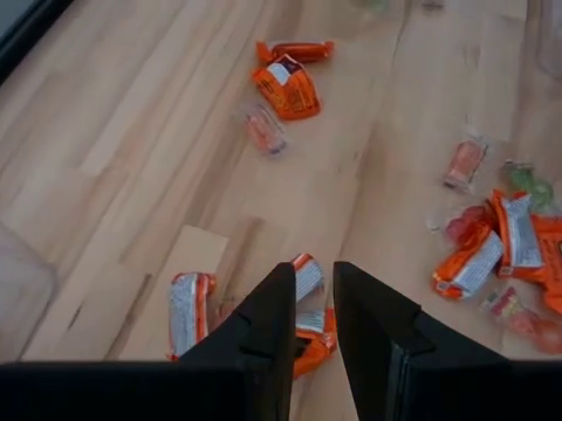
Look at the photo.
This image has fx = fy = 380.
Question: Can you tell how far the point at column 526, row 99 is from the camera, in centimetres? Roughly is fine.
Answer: 40 cm

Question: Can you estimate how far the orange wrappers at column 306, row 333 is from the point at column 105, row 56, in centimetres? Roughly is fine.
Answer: 36 cm

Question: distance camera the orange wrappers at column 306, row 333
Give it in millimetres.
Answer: 274 mm

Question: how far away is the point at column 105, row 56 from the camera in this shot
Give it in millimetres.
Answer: 414 mm

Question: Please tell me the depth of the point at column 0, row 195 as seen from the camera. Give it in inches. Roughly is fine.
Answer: 13 in

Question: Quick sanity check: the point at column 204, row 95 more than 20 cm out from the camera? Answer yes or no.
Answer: yes

